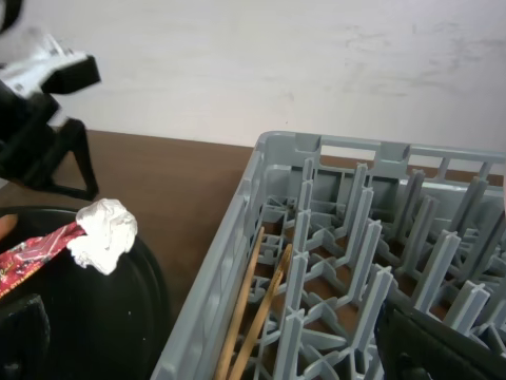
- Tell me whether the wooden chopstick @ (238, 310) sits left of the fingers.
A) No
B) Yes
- A) No
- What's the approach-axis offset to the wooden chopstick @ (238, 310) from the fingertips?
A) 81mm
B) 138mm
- B) 138mm
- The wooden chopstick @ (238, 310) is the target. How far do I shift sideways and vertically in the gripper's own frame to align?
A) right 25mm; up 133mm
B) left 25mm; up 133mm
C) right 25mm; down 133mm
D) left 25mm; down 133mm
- C) right 25mm; down 133mm
